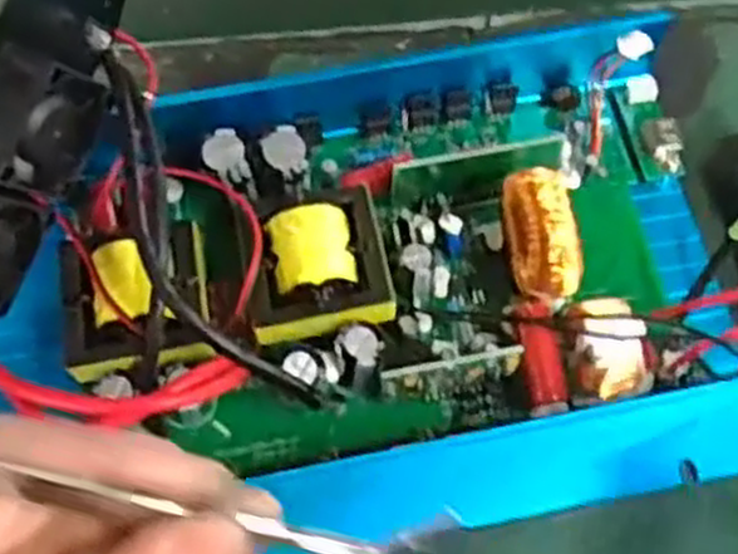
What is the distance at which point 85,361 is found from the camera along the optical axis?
30.4 cm

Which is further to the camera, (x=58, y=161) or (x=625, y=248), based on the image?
(x=625, y=248)

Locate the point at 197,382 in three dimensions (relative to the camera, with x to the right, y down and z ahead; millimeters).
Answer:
(-53, 33, 298)

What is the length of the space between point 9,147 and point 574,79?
203 millimetres

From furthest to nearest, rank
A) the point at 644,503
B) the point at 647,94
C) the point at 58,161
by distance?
the point at 647,94 → the point at 644,503 → the point at 58,161

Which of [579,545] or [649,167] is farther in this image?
[649,167]

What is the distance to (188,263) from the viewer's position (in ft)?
1.052

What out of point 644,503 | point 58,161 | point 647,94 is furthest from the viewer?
point 647,94

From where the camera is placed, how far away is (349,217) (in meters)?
0.322

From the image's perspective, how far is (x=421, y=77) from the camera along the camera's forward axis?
1.158 feet

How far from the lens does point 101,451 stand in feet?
0.645

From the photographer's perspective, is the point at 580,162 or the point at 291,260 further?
the point at 580,162

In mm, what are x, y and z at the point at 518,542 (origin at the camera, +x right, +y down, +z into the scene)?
(49, 87, 319)

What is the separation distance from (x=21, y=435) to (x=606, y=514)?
204mm

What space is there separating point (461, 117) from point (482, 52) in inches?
1.01

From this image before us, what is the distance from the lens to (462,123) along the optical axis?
0.362 m

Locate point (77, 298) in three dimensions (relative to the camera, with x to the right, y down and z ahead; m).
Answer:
(-0.096, 0.007, 0.312)

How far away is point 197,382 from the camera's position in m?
0.298

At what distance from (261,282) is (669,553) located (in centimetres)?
16.2

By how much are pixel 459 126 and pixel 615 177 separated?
0.201 feet

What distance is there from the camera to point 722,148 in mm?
379

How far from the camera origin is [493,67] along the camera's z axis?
35.6cm

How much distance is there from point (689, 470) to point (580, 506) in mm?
40
